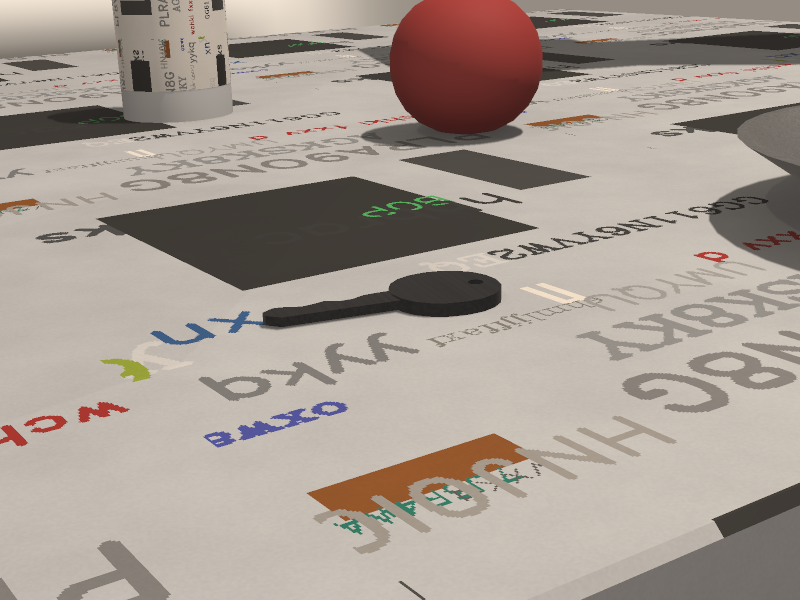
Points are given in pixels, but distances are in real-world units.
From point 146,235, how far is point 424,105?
17.1cm

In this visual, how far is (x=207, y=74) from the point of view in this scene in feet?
1.932

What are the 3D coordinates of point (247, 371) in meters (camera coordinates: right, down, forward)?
(-0.032, 0.015, 0.254)

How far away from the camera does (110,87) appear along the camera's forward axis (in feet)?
2.396

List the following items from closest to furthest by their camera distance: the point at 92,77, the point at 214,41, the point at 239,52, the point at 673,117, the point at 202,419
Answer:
the point at 202,419 → the point at 673,117 → the point at 214,41 → the point at 92,77 → the point at 239,52

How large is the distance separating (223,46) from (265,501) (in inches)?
17.14

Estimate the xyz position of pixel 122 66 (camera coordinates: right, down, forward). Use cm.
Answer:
(-13.6, -11.4, 59.1)

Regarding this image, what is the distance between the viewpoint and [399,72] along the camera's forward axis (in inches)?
19.95

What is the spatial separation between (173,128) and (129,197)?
152mm

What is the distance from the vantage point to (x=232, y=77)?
75.8 cm

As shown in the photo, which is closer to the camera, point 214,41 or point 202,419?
point 202,419

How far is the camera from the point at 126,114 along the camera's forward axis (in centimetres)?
60.0

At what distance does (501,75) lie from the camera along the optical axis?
49.3cm

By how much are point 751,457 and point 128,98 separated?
1.481 feet

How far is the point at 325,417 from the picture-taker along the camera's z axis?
22.9 cm

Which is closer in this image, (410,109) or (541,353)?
(541,353)

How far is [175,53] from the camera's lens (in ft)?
1.898

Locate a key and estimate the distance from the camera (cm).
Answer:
(403,298), 28.8 cm
